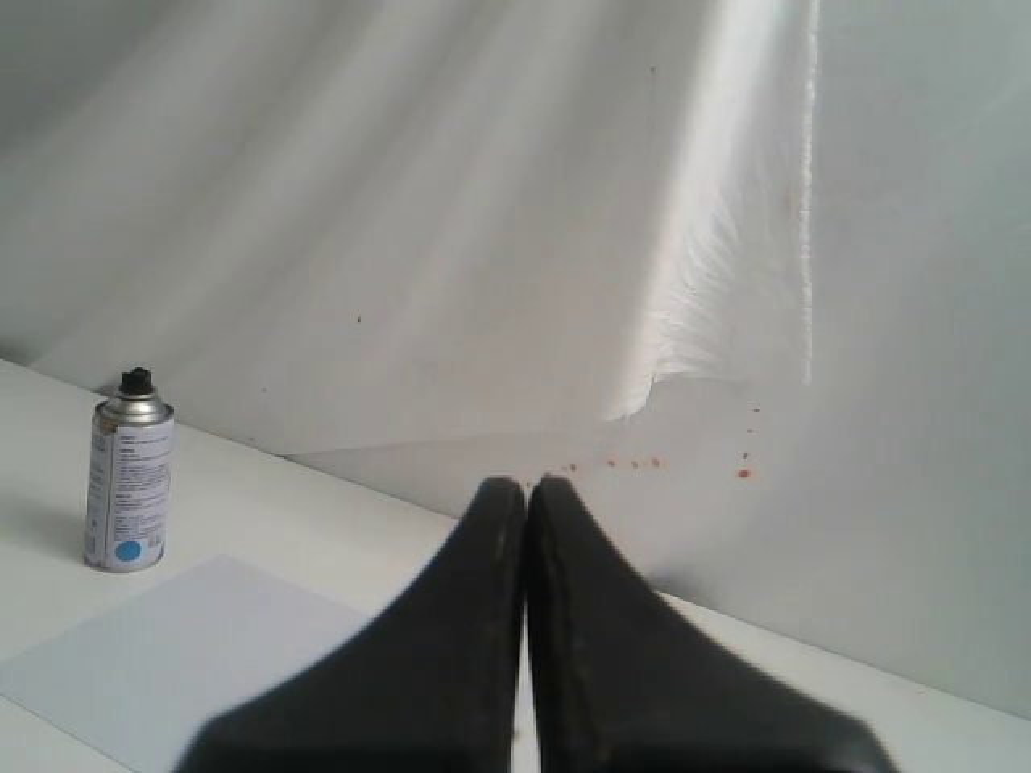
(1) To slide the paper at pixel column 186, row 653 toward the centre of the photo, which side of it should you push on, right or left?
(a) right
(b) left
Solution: (b)
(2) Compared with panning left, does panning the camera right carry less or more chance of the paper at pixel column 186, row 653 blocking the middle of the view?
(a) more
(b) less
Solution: (b)
